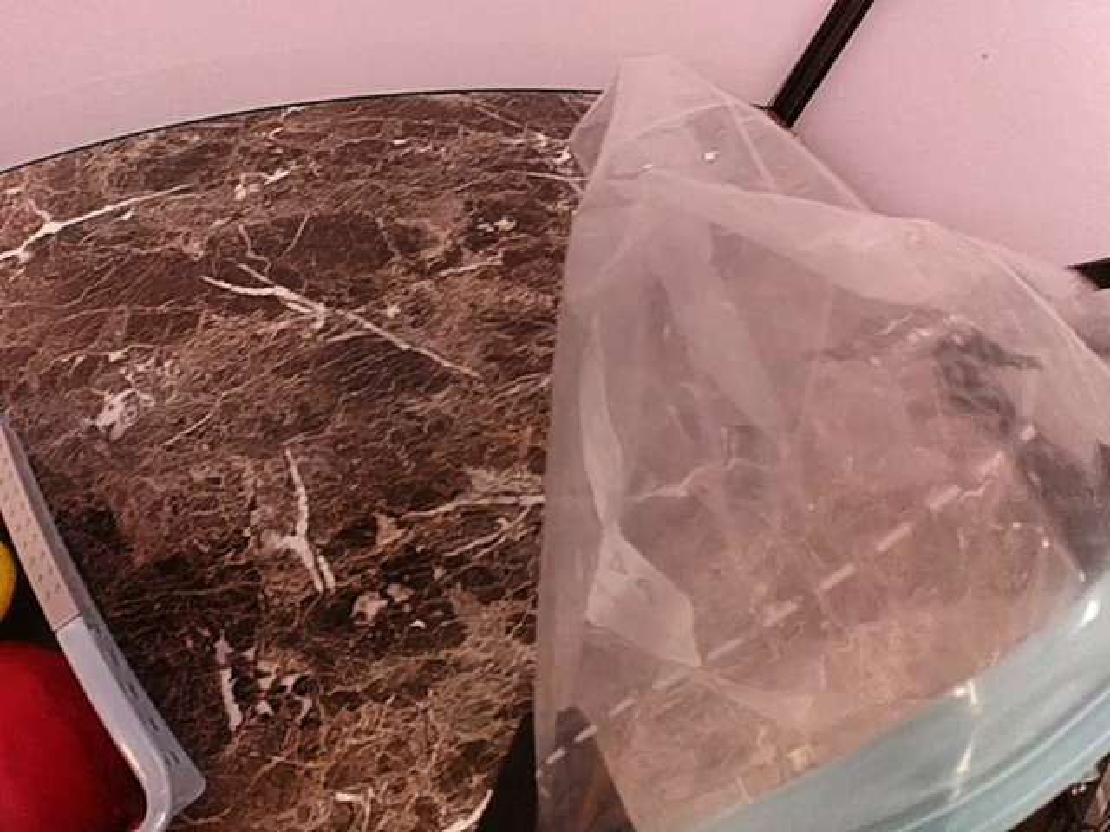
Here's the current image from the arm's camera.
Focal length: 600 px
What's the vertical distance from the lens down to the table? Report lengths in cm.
Approximately 25.6 centimeters.
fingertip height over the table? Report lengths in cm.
Approximately 15.3 centimeters.
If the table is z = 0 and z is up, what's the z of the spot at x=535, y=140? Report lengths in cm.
Approximately 0.0 centimeters.
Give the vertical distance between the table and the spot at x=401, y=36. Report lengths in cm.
Approximately 4.1 centimeters.
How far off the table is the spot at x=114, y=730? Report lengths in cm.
Approximately 8.4 centimeters.
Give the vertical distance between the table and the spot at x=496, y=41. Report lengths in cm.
Approximately 3.6 centimeters.
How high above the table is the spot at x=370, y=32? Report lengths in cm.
Approximately 4.5 centimeters.
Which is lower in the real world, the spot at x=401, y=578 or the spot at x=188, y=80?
The spot at x=401, y=578.
